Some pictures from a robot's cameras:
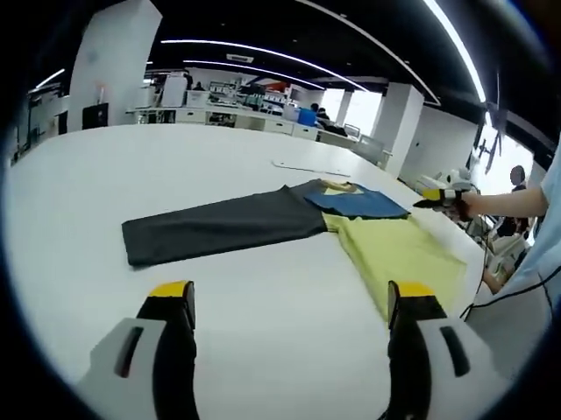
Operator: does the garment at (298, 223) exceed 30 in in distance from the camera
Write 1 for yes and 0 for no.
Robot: 0
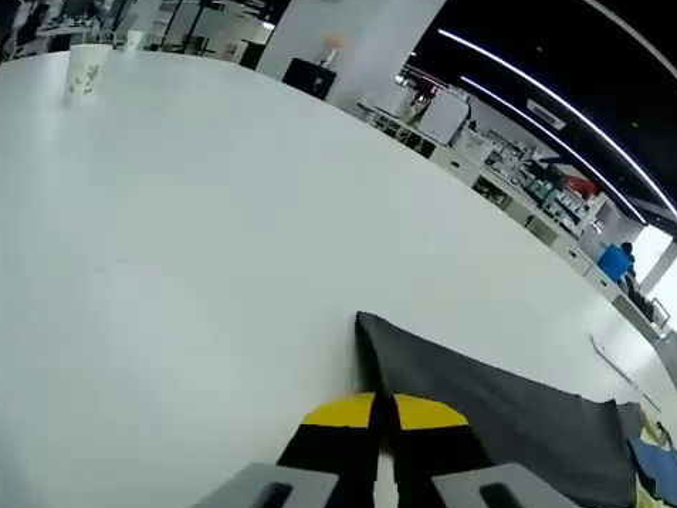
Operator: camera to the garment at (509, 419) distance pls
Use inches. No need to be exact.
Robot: The depth is 6 in.
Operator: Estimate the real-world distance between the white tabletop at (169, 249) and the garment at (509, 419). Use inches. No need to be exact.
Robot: Around 10 in.
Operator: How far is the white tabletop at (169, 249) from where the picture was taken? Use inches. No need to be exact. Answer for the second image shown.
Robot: It's about 7 in away.
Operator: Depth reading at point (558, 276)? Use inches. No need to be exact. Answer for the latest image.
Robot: Depth: 23 in.
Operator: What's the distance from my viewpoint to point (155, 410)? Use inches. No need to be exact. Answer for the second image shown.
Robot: I'd say 4 in.
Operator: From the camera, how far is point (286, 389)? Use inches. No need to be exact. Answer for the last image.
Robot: About 5 in from the camera.
